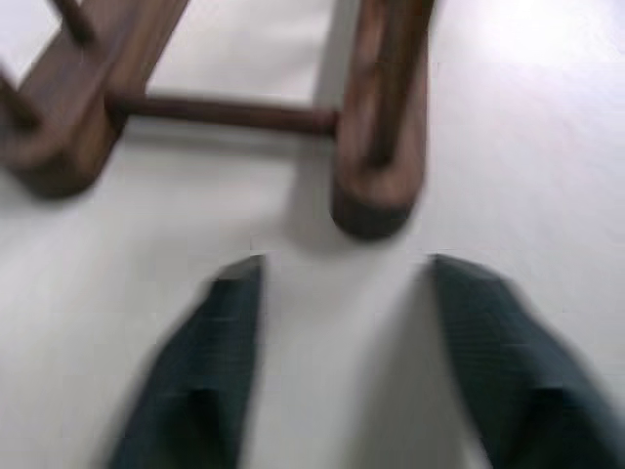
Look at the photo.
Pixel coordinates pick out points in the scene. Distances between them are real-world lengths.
### From the point at 532,272, how far is the point at 462,447?
About 5.1 centimeters.

### Depth reading at the point at 462,447?
About 8.3 centimeters.

### 6 centimeters: is the point at 210,191 farther than that from the camera? Answer yes or no.
Yes.

### So how far away from us is the point at 318,278 in this picture?
About 10.4 centimeters.

### Which lies at the greater depth: the point at 208,303 or the point at 39,206?
The point at 39,206.

